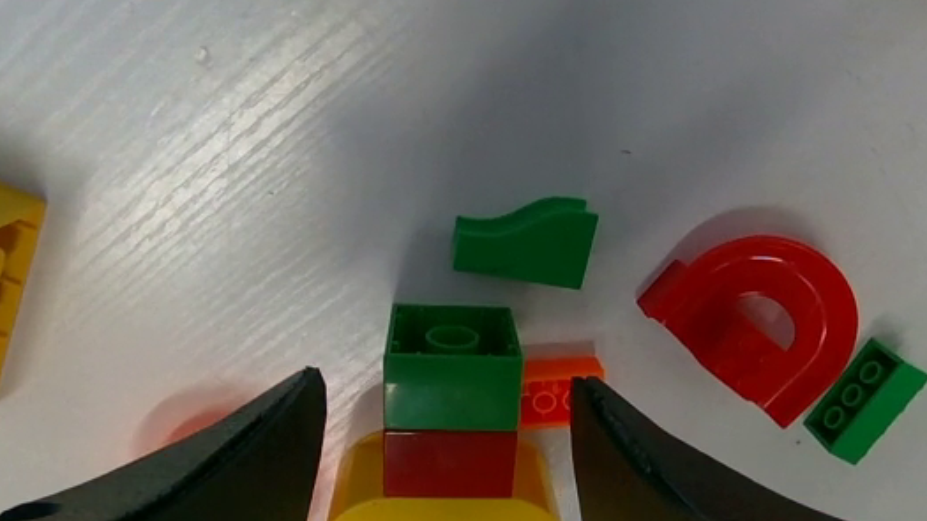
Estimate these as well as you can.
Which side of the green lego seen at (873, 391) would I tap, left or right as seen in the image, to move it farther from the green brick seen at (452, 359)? left
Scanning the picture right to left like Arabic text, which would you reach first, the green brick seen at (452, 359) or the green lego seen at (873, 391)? the green lego
